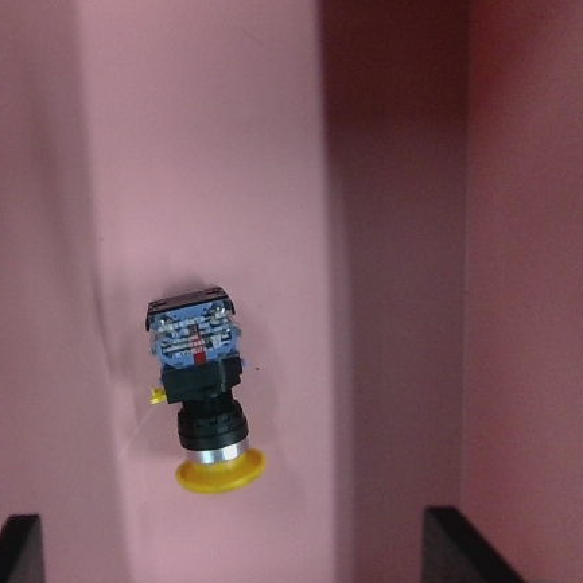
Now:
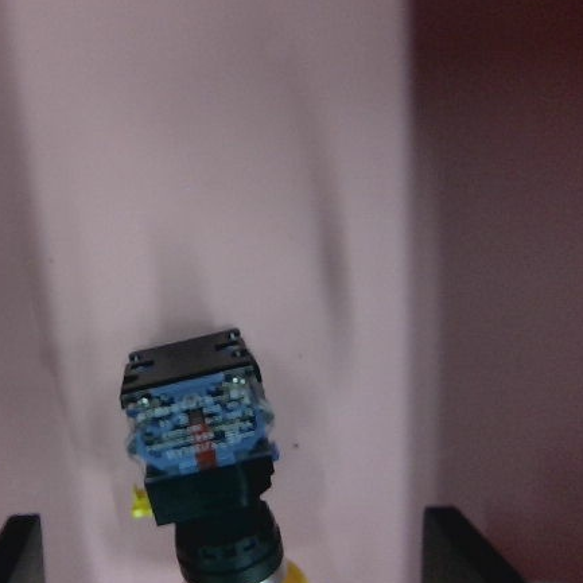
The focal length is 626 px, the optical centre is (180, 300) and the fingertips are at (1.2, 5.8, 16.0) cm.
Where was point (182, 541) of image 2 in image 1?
[182, 420]
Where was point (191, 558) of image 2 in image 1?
[188, 429]
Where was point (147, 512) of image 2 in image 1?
[161, 398]
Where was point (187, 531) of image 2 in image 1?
[187, 409]
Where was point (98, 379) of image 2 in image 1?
[128, 319]
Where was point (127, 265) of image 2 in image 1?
[150, 244]
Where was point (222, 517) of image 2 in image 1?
[209, 399]
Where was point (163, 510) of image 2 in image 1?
[173, 392]
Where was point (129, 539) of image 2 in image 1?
[144, 435]
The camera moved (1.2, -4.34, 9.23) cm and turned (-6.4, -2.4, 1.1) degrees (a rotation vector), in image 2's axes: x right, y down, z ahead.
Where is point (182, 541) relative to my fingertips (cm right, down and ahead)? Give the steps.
Same point in image 1: (182, 420)
Lens distortion: small
Corrected for the turn = (182, 420) rotated by (6.4, 2.4, -1.1) degrees = (210, 349)
Parallax in y = 349 - 541 = -192 px
Pixels from centre = 349 - 300 = 49 px
Depth = (focal length * move down - pixels from centre * move ahead) / parallax = (626 * (-4.34) - 49 * 9.23) / (-192) = (-2716.84 - 452.27) / (-192) = -3169.11 / (-192) = 16.5 cm
Right of the camera = (x - centre x) * depth / focal length = (182 - 180) * 16.5 / 626 = 0.1 cm
Down from the camera = (y - centre y) * depth / focal length = (541 - 300) * 16.5 / 626 = 6.4 cm
Offset = (right, down, depth) - fingertips = (0.1, 6.4, 16.5) - (1.2, 5.8, 16.0) = (-1.1, 0.6, 0.5) cm
Would the fingertips close on that exact spot? yes
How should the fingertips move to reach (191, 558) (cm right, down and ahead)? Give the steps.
Same point in image 1: (188, 429)
Lens distortion: small
Corrected for the turn = (188, 429) rotated by (6.4, 2.4, -1.1) degrees = (216, 357)
Parallax in y = 357 - 558 = -201 px
Pixels from centre = 357 - 300 = 57 px
Depth = (focal length * move down - pixels from centre * move ahead) / parallax = (626 * (-4.34) - 57 * 9.23) / (-201) = (-2716.84 - 526.11) / (-201) = -3242.95 / (-201) = 16.1 cm
Right of the camera = (x - centre x) * depth / focal length = (191 - 180) * 16.1 / 626 = 0.3 cm
Down from the camera = (y - centre y) * depth / focal length = (558 - 300) * 16.1 / 626 = 6.6 cm
Offset = (right, down, depth) - fingertips = (0.3, 6.6, 16.1) - (1.2, 5.8, 16.0) = (-0.9, 0.8, 0.1) cm
Would the fingertips close on that exact spot? yes
